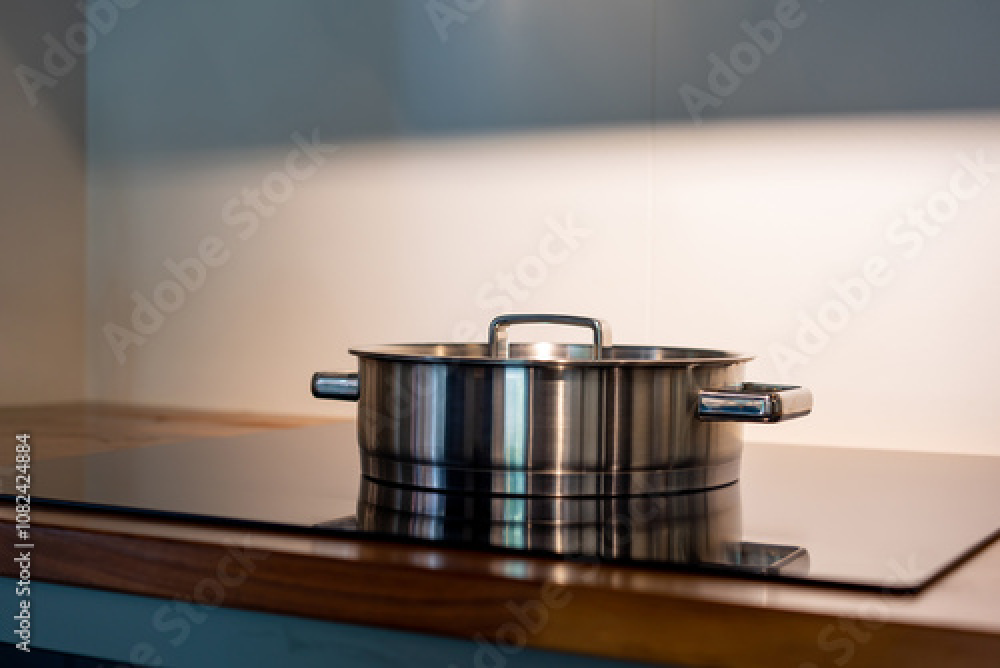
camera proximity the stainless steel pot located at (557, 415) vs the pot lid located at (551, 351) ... the stainless steel pot
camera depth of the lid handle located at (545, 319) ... 121.1cm
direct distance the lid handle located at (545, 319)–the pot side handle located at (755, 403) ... 18.6cm
